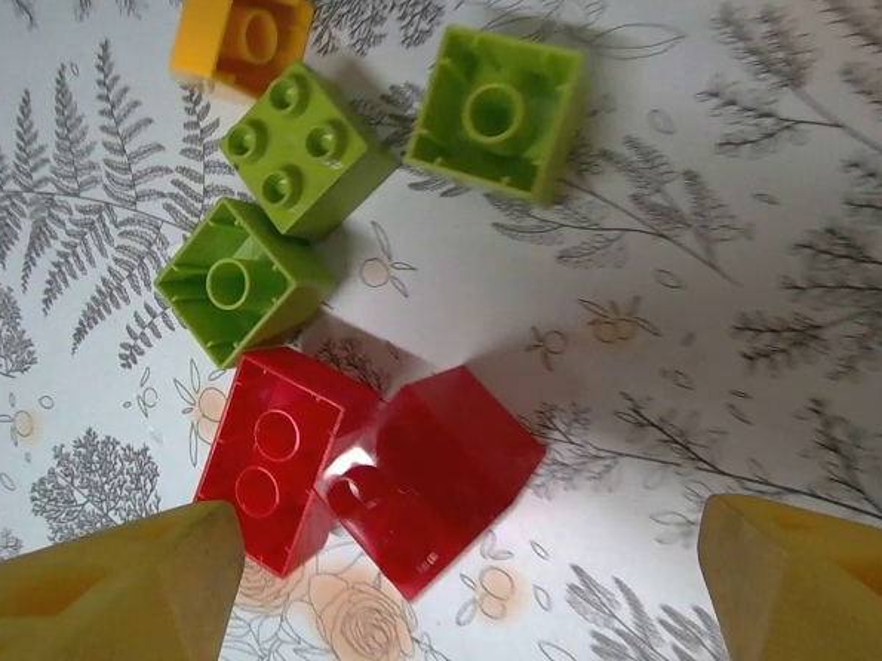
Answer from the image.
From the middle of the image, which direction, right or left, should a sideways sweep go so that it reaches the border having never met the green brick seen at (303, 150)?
right

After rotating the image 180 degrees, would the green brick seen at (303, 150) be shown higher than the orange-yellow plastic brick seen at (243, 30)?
yes

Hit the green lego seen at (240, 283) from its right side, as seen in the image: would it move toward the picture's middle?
no

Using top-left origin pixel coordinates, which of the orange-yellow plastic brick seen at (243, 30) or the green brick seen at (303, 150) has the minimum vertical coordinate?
the orange-yellow plastic brick

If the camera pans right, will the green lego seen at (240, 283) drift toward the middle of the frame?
no

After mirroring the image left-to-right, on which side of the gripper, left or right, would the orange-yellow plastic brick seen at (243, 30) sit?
right

